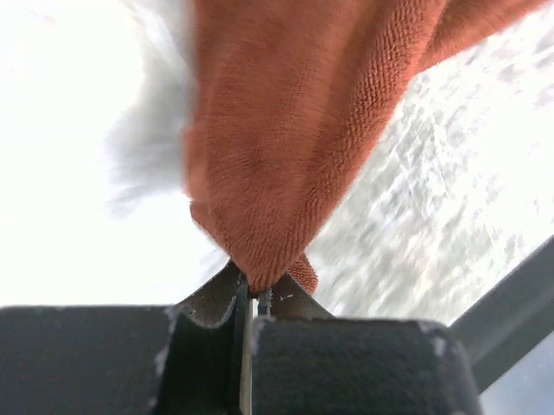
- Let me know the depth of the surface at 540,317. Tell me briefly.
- The camera sees the surface at 540,317 at a depth of 33.9 centimeters.
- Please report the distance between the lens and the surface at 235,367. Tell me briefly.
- The surface at 235,367 appears at a camera distance of 6.4 centimeters.
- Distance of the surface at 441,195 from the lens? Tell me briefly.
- The distance between the lens and the surface at 441,195 is 24.6 centimeters.
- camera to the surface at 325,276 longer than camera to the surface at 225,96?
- Yes
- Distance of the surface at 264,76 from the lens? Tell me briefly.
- The z-distance from the camera to the surface at 264,76 is 15.1 centimeters.
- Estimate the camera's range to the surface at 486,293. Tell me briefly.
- The estimated depth of the surface at 486,293 from the camera is 30.8 centimeters.
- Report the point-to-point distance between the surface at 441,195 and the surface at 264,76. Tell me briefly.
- The 3D distance between the surface at 441,195 and the surface at 264,76 comes to 16.5 centimeters.
